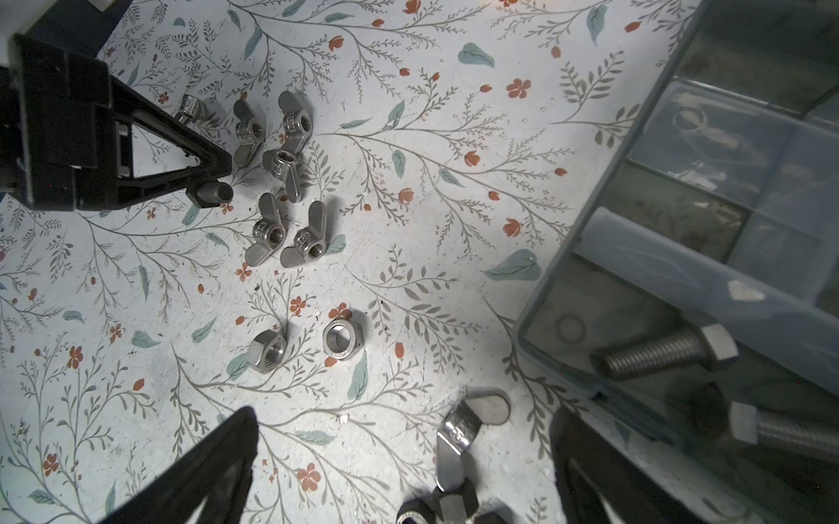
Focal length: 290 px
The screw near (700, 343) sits 146 mm from the gripper's fingertips.
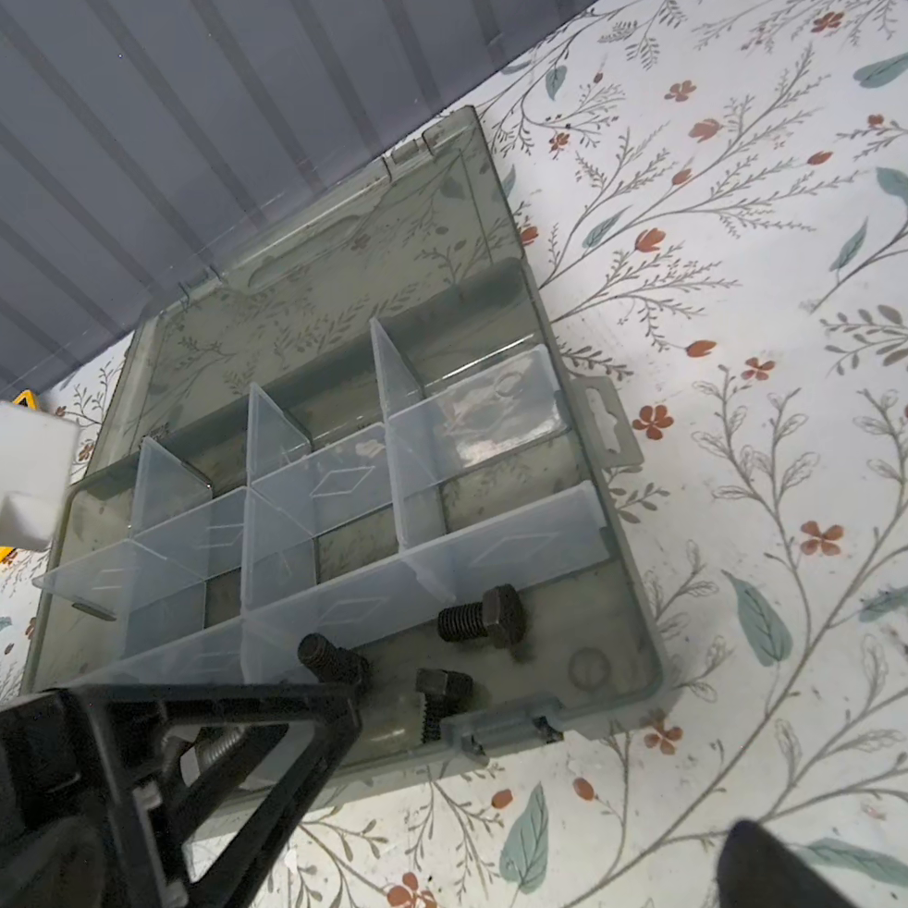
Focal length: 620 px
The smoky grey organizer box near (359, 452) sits 201 mm from the gripper's fingertips.
